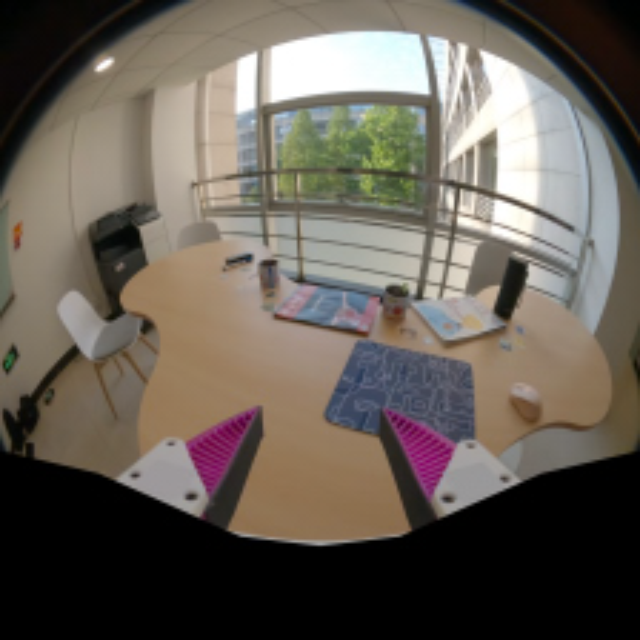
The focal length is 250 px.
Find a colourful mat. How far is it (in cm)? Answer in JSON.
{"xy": [324, 307], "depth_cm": 75.5}
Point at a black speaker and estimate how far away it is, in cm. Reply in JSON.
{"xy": [510, 287], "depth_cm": 64.6}
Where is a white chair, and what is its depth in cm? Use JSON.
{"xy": [107, 335], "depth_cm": 107.0}
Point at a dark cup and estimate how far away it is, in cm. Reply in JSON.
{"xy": [395, 298], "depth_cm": 65.1}
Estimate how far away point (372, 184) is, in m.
1.74
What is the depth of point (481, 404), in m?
0.44
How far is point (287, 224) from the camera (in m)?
2.27
